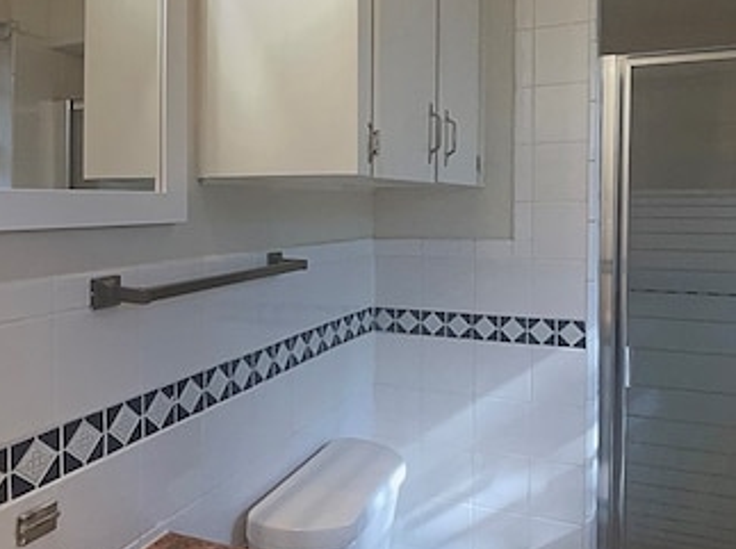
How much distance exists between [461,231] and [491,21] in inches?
23.7

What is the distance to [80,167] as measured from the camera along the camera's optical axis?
92 cm

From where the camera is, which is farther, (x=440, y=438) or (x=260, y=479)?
(x=440, y=438)

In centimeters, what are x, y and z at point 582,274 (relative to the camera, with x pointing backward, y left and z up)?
(-172, -59, 0)

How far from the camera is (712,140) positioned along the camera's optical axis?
1.76m

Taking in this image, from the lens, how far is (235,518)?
50.3 inches

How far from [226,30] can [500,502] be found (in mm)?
1476

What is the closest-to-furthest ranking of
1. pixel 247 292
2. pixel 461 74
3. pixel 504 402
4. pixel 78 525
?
pixel 78 525, pixel 247 292, pixel 461 74, pixel 504 402

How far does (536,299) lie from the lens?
1777mm

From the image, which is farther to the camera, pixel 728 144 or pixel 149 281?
pixel 728 144

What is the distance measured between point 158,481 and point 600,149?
1.40 meters

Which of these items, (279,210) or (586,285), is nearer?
(279,210)

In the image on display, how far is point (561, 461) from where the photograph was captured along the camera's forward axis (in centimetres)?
177

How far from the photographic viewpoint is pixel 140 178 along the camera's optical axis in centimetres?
103

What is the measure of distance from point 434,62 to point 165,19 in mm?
565

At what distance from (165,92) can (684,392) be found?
169cm

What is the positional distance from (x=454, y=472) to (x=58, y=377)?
4.32 ft

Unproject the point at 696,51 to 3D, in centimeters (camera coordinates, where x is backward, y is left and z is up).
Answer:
(-173, -92, 62)

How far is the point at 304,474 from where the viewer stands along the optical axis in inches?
57.1

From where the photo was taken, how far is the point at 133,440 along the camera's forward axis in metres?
1.02

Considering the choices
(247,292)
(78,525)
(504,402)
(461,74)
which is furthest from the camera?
(504,402)

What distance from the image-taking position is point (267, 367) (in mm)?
1384

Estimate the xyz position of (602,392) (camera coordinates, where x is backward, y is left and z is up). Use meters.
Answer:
(-1.79, -0.68, -0.34)
